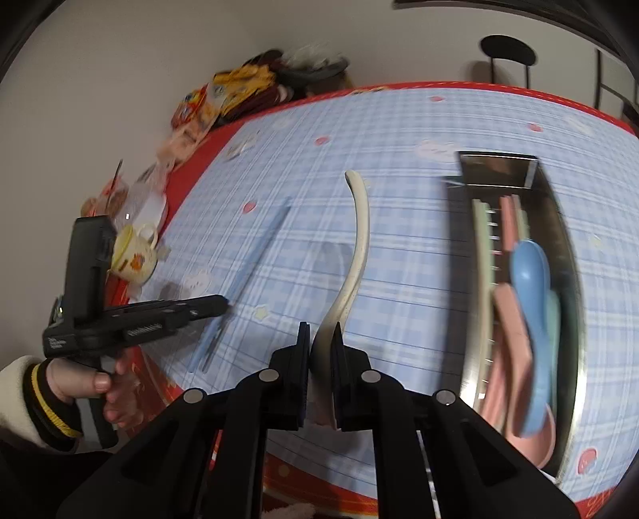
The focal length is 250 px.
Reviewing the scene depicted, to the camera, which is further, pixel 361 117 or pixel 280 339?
pixel 361 117

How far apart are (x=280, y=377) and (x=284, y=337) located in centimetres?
14.9

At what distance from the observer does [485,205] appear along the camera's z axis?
0.640ft

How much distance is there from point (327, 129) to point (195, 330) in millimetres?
376

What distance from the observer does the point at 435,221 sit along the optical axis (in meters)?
0.22

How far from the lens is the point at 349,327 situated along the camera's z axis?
0.20m

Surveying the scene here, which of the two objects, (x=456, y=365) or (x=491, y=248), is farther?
(x=491, y=248)

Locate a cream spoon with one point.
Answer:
(358, 240)

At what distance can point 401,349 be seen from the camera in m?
0.18

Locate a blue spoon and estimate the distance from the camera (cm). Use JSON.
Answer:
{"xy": [529, 272], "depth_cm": 13.6}

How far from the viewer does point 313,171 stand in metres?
0.33

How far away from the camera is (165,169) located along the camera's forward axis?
59.7cm

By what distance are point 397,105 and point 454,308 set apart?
36.0 cm

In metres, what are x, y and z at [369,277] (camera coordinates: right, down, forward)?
(0.046, 0.011, 0.218)

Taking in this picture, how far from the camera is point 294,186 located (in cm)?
33.0

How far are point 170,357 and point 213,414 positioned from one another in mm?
274

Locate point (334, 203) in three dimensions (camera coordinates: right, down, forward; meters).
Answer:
(0.019, -0.073, 0.282)

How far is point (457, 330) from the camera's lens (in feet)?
0.54

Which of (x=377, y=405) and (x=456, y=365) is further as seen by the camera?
(x=456, y=365)
